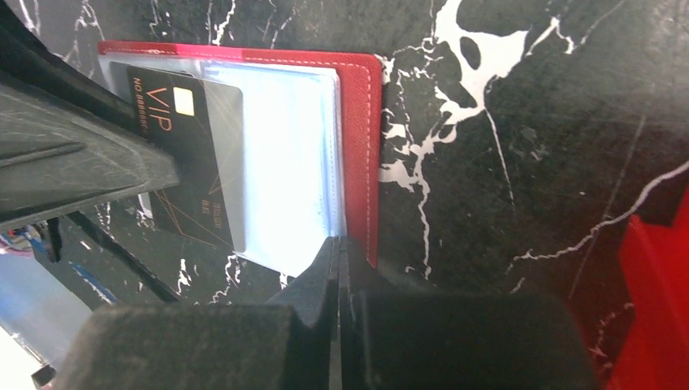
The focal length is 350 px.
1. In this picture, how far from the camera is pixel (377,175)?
It's about 135 mm away.
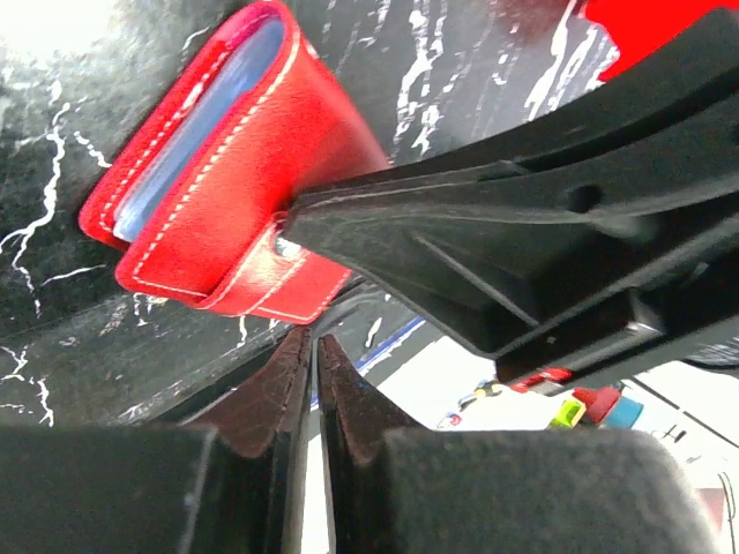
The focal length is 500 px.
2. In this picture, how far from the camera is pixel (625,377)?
It's about 153 mm away.
